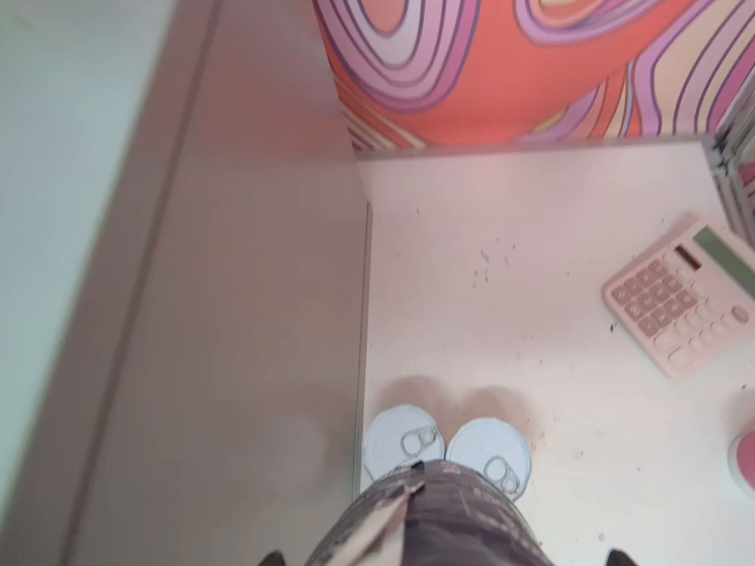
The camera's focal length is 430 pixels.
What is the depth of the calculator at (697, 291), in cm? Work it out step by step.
Real size ≈ 15.3 cm
Opposite edges: (637, 340), (750, 248)
Size in the image = √((750 - 637)² + (340 - 248)²) = 146 px
Depth = focal length × real size / size in the image = 430 × 15.3 / 146 = 45.1 cm
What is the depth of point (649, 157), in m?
0.57
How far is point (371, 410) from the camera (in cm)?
46.0
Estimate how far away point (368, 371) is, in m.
0.48
